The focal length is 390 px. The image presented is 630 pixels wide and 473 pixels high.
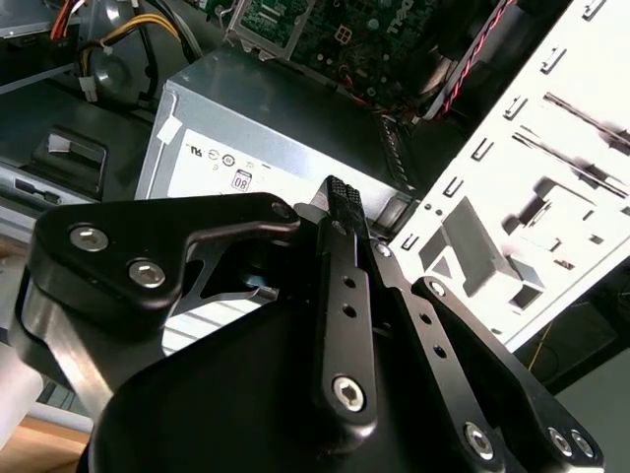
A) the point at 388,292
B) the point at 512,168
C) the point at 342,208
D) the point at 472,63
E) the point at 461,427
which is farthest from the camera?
the point at 512,168

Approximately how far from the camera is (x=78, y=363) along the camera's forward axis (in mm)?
68

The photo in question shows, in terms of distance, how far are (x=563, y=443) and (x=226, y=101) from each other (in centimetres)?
18.7

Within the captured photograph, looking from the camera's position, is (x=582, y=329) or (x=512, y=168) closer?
(x=512, y=168)

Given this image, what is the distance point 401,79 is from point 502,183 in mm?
182

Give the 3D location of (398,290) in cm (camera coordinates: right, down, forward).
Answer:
(2.3, 1.5, 10.6)

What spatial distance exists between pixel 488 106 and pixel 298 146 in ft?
0.300

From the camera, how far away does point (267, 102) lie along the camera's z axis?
0.731ft

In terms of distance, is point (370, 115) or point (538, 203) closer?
point (370, 115)

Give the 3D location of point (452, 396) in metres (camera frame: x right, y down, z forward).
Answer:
(0.026, 0.031, 0.073)

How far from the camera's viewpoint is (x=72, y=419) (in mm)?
698

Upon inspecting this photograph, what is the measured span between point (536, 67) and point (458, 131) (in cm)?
4.3

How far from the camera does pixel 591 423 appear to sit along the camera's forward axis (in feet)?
5.518

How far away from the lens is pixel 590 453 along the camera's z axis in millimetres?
81

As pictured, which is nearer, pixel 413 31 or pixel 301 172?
pixel 301 172

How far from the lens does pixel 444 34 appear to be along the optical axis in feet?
0.685

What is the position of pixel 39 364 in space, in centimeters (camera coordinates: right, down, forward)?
(-5.8, 2.7, 8.1)

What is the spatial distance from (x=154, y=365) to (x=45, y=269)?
0.026 meters

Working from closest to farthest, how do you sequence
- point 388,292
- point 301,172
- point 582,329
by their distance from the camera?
1. point 388,292
2. point 301,172
3. point 582,329

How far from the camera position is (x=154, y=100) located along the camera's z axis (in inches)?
13.31

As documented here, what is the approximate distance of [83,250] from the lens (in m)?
0.070

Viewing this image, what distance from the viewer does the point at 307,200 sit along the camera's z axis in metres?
0.217

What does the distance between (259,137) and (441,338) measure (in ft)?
0.465
